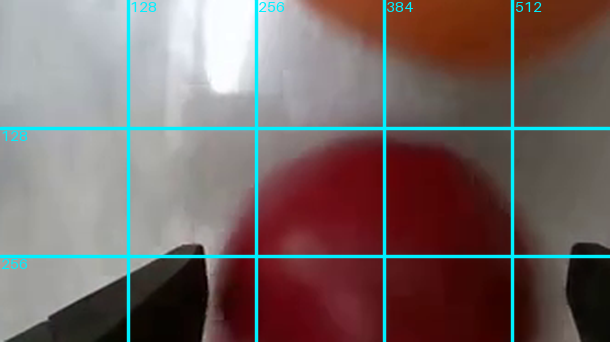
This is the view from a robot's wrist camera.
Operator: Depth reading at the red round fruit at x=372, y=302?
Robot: 4.1 inches
